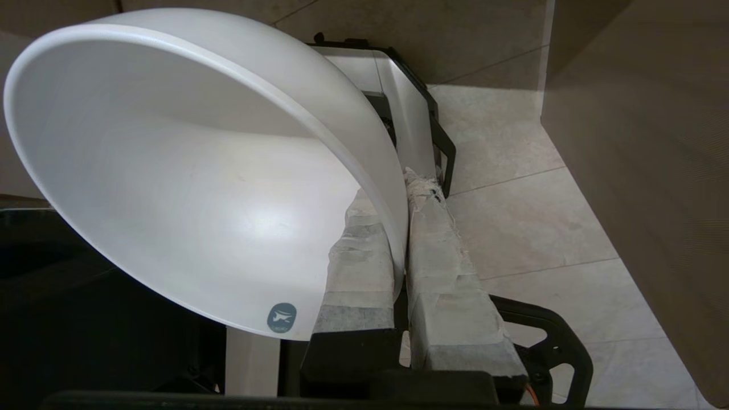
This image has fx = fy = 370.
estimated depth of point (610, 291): 46.0 inches
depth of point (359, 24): 40.2 inches
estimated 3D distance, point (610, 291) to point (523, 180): 19.0 inches
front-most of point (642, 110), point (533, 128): Point (642, 110)
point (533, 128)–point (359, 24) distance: 22.2 inches
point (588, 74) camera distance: 22.9 inches
